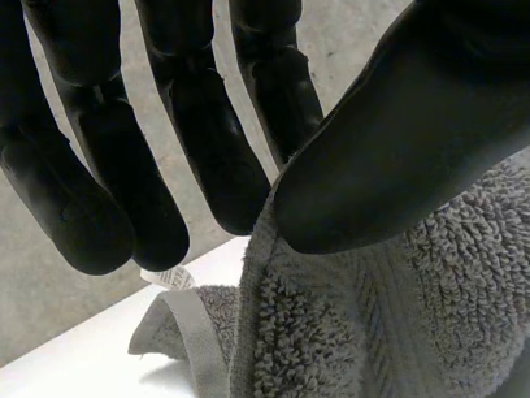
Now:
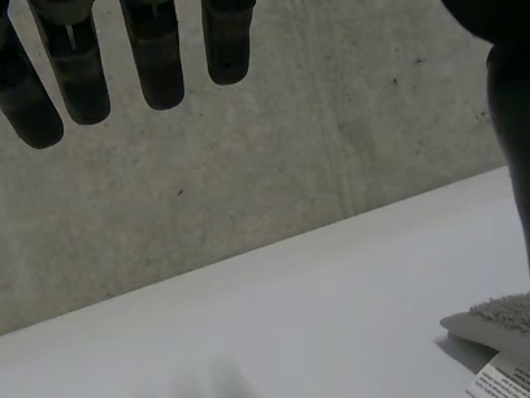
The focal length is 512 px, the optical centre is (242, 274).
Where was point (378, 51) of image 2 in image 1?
hidden
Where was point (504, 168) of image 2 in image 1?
hidden
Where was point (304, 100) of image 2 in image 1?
hidden
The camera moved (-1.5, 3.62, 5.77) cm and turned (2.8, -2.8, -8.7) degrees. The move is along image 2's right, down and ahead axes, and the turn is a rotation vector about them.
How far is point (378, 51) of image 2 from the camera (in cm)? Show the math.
In image 1: hidden, so can't triangulate
Depth ≈ 64.5 cm
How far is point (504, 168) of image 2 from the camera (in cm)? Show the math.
In image 1: hidden, so can't triangulate
Depth ≈ 69.4 cm
